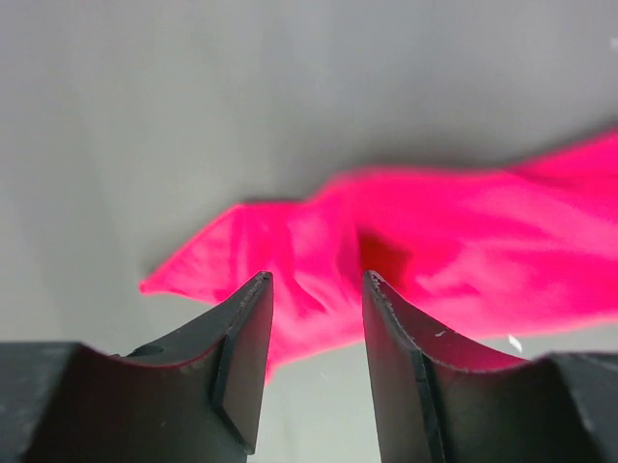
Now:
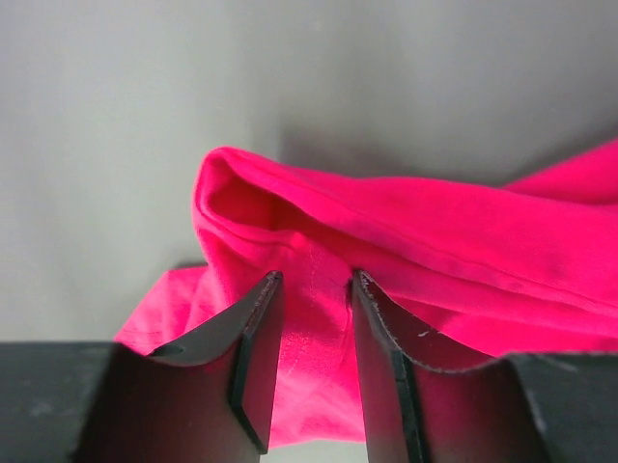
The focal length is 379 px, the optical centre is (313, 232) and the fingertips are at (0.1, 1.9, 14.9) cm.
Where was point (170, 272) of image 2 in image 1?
[242, 205]
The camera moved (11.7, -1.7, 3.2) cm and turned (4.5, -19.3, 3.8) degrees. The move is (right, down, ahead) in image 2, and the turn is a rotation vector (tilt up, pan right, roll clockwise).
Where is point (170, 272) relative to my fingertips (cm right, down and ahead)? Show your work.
Match in image 1: (242, 205)
Lens distortion: small
Corrected for the turn = (242, 205) rotated by (-4.5, 19.3, -3.8) degrees = (370, 236)
Parallax in x = 370 - 170 = 200 px
Pixels from centre = 370 - 313 = 57 px
Depth = (focal length × move right - pixels from centre × move ahead) / parallax = (379 × 11.7 - 57 × 3.2) / 200 = (4434.3 - 182.4) / 200 = 4251.9 / 200 = 21.3 cm
Right of the camera = (x - centre x) × depth / focal length = (170 - 313) × 21.3 / 379 = -8.0 cm
Down from the camera = (y - centre y) × depth / focal length = (272 - 232) × 21.3 / 379 = 2.2 cm
From the fingertips = (right, down, depth) - fingertips = (-8.0, 2.2, 21.3) - (0.1, 1.9, 14.9) = (-8.1, 0.3, 6.4) cm
Between the fingers? no
